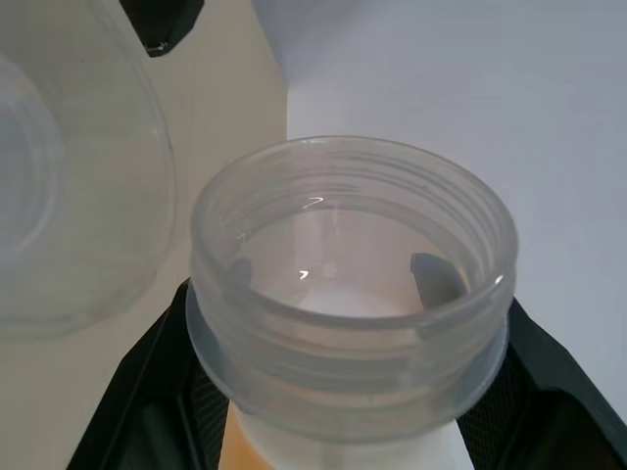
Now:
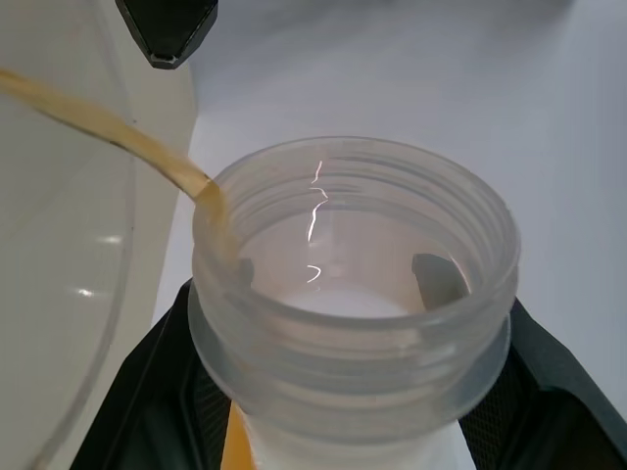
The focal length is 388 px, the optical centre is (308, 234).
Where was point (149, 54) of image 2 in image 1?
moved
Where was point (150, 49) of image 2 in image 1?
moved
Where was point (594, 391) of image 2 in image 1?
on the gripper
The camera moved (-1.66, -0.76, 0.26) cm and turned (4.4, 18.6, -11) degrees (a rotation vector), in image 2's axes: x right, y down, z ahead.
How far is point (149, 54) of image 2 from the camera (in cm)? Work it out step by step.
Match in image 1: it moved, so can't triangulate
Depth by eye ≈ 9.7 cm
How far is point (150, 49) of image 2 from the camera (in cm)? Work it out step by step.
Match in image 1: it moved, so can't triangulate
Depth by eye ≈ 9.7 cm
